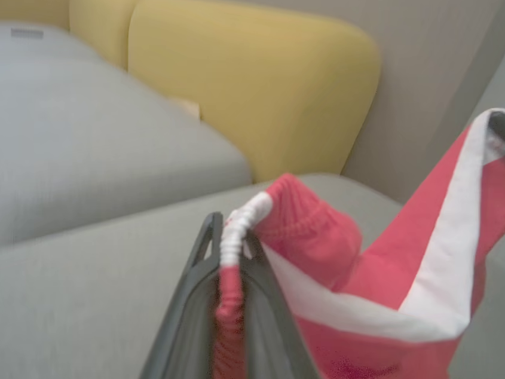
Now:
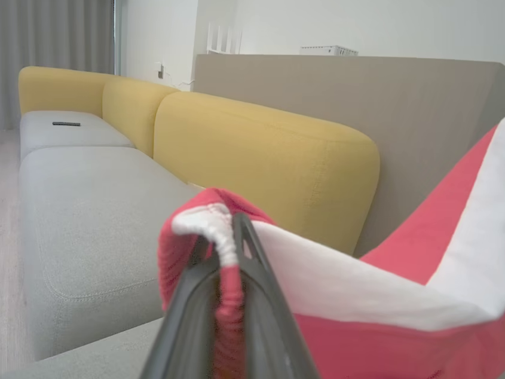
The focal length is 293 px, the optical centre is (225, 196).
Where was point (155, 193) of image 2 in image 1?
[128, 101]
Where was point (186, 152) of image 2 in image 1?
[165, 63]
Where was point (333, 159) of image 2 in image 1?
[331, 57]
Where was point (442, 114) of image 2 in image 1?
[454, 12]
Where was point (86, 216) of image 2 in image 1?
[48, 117]
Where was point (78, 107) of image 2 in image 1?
[41, 19]
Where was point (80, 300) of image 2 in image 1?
[42, 197]
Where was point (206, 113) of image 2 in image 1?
[187, 14]
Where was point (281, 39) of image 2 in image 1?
out of view
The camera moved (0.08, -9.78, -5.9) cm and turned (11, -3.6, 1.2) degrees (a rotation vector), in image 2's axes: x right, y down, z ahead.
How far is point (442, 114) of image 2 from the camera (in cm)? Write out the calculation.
In image 1: (454, 12)
Lens distortion: too large to triangulate
Depth ≈ 74.9 cm
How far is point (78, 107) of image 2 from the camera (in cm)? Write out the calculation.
In image 1: (41, 19)
Lens distortion: too large to triangulate
Depth ≈ 249.8 cm
